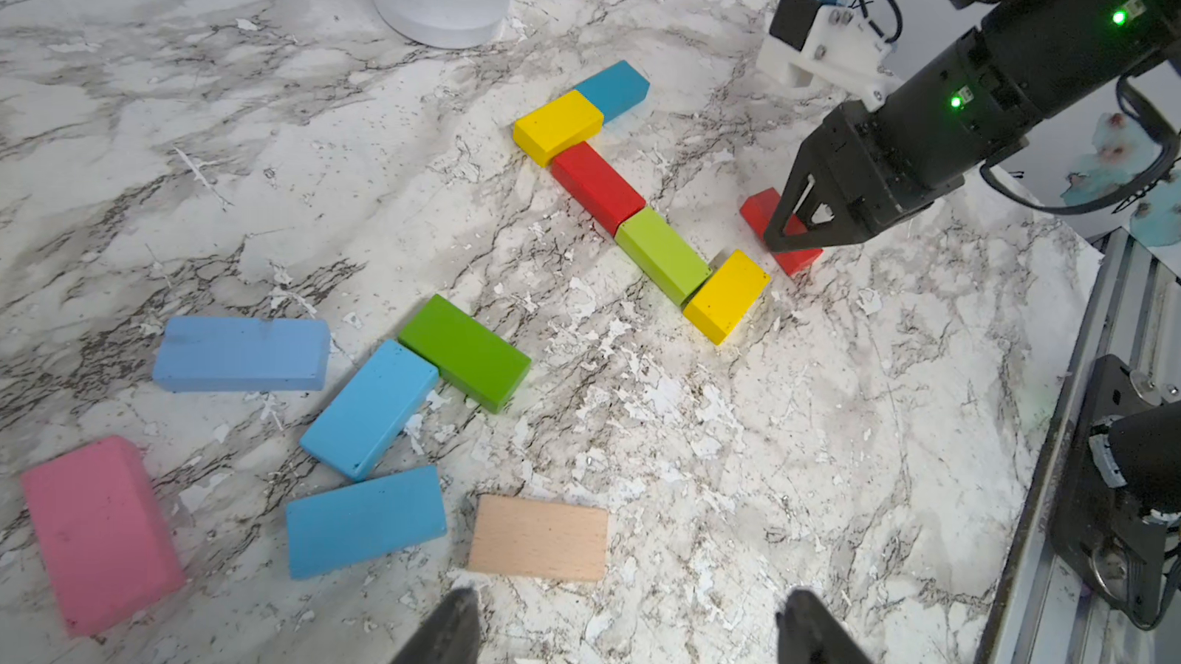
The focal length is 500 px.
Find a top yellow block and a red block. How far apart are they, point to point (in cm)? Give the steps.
Top yellow block: pixel (568, 120), depth ≈ 34.2 cm
Red block: pixel (607, 196), depth ≈ 32.1 cm
Gap across the image ≈ 6.1 cm
Depth gap = 34.2 - 32.1 = 2.1 cm
Total distance = sqrt(gap across the image^2 + depth gap^2) = sqrt(6.1^2 + 2.1^2) = 6.5 cm
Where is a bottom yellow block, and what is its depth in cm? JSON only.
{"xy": [735, 286], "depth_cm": 32.0}
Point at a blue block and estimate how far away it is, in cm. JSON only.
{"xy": [218, 353], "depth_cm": 21.6}
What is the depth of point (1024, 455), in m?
0.354
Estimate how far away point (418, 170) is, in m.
0.306
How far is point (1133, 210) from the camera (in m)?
0.529
